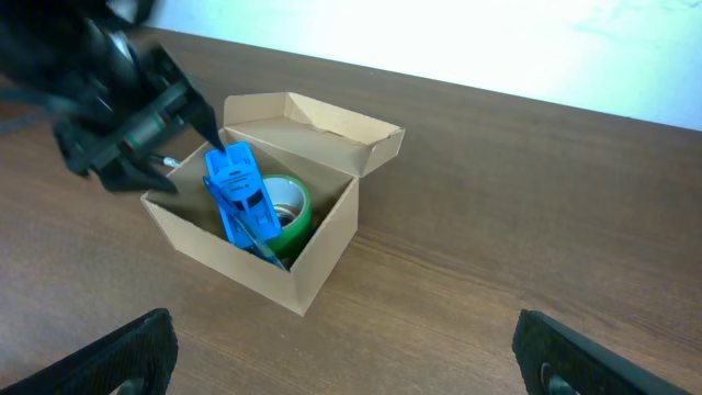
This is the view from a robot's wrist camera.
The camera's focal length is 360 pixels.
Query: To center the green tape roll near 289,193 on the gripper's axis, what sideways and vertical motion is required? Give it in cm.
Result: 7.4 to the left, 10.6 down
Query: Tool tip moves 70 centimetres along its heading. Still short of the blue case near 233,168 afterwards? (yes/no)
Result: no
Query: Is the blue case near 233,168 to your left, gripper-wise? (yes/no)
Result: yes
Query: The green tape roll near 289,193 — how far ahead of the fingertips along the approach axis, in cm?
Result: 32.3
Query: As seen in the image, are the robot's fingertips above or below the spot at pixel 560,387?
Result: above
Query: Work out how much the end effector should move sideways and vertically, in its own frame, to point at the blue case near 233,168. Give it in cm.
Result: 13.2 to the left, 6.7 down
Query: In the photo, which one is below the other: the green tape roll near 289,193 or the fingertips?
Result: the fingertips
